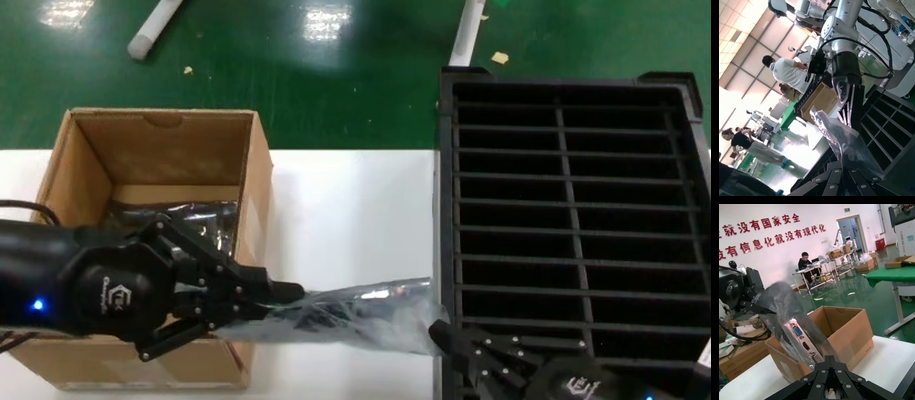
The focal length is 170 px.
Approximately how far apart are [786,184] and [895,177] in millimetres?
3278

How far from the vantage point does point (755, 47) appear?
21.197 ft

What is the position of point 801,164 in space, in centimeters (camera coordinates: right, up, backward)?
(-29.4, -124.9, -319.6)

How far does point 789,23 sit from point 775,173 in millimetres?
5129

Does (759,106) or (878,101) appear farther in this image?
(759,106)

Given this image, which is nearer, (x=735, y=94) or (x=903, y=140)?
(x=903, y=140)

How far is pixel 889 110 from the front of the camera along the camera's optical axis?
21.16 inches

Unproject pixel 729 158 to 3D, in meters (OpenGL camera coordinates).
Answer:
(-3.288, -2.308, -6.626)

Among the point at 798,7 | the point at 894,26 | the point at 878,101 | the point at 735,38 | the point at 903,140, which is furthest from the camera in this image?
the point at 735,38

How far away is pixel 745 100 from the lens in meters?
6.707

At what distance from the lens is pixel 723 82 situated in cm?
663.2

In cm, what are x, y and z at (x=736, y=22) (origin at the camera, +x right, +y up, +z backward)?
(-256.0, 243.5, -555.4)

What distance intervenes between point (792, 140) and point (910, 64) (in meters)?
3.771

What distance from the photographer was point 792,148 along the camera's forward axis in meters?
4.245

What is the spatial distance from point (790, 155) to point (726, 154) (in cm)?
387.8

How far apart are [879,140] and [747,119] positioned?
672.4 centimetres

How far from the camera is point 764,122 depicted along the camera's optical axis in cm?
631.7

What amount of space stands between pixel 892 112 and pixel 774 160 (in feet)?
12.596

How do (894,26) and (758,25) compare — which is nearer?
(894,26)

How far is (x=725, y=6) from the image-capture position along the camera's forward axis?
181.51 inches

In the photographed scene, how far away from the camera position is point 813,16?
4.448 ft

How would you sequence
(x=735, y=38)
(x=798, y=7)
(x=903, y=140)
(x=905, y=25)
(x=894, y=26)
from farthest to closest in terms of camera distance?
(x=735, y=38)
(x=894, y=26)
(x=905, y=25)
(x=798, y=7)
(x=903, y=140)

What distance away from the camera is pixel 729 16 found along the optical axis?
5.056 m
